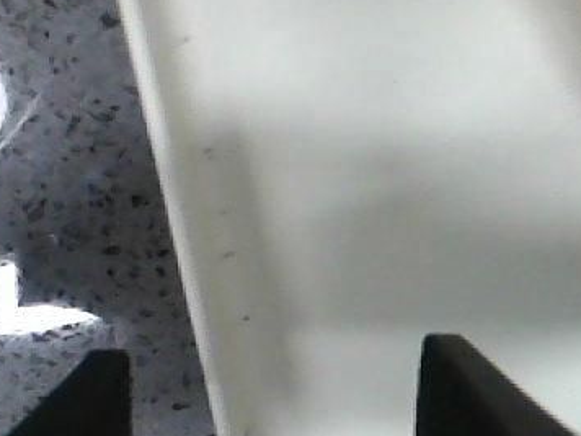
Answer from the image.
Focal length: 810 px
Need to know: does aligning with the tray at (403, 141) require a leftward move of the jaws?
nope
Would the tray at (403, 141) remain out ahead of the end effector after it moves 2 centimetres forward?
yep
